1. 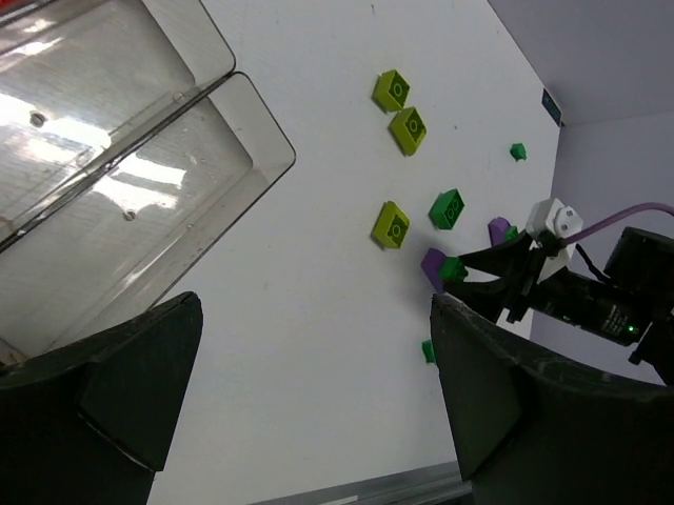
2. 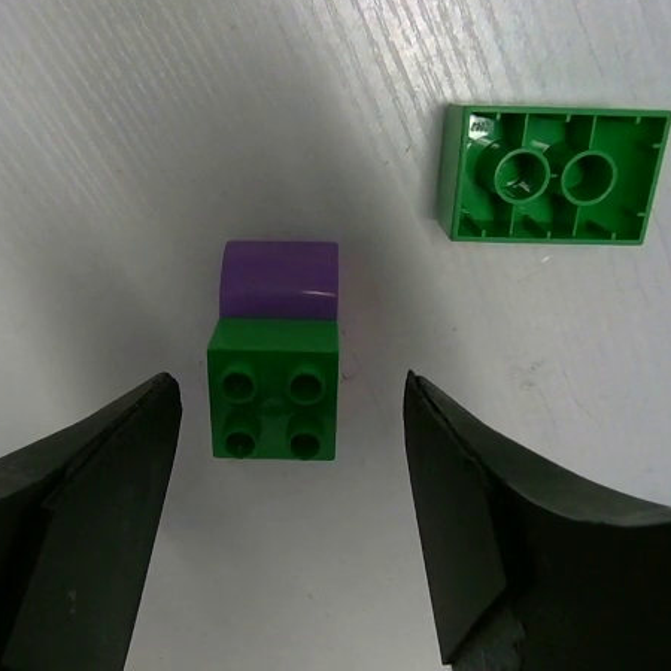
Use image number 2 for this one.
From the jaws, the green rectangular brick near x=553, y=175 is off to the right as seen in the photo.
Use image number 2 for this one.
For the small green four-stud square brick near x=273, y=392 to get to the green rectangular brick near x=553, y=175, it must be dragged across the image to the right.
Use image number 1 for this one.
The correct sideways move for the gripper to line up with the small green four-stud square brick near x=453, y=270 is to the right.
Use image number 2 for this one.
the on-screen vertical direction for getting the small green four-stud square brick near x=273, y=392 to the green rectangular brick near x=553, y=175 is up
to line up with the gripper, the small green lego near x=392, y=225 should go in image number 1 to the left.
